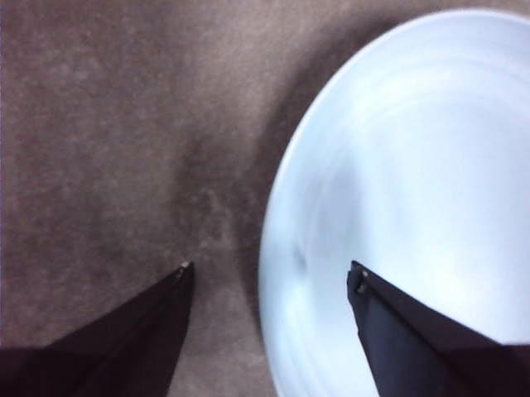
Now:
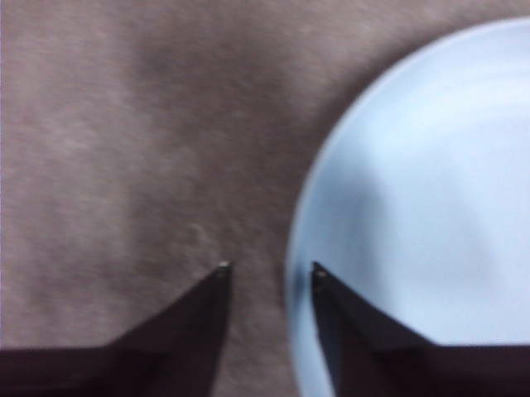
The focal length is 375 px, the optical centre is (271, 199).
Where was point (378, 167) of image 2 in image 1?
[393, 151]
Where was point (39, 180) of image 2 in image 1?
[6, 102]
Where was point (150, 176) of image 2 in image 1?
[154, 121]
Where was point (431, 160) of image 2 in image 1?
[437, 153]
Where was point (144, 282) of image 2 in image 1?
[138, 242]
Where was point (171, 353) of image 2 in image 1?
on the gripper
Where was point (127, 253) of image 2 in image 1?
[118, 207]
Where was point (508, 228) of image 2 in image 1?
[487, 223]
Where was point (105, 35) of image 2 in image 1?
out of view
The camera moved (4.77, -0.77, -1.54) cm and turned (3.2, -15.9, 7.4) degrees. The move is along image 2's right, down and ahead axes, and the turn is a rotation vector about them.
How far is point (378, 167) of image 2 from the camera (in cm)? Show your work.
In image 1: (393, 151)
Lens distortion: small
Without the rotation = (393, 151) rotated by (-3.2, 15.9, -7.4) degrees = (514, 142)
Shift in x = 514 − 378 = 136 px
Pixels from centre = 514 − 271 = 243 px
Depth = (focal length × move right − pixels from centre × move ahead) ÷ shift = (375 × 4.77 − 243 × (-1.54)) ÷ 136 = (1788.75 − (-374.22)) ÷ 136 = 2162.97 ÷ 136 = 15.9 cm
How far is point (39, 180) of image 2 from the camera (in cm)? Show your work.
In image 1: (6, 102)
Lens distortion: small
Without the rotation = (6, 102) rotated by (-3.2, 15.9, -7.4) degrees = (134, 159)
Shift in x = 134 − 39 = 95 px
Pixels from centre = 134 − 271 = -137 px
Depth = (focal length × move right − pixels from centre × move ahead) ÷ shift = (375 × 4.77 − (-137) × (-1.54)) ÷ 95 = (1788.75 − 210.98) ÷ 95 = 1577.77 ÷ 95 = 16.6 cm
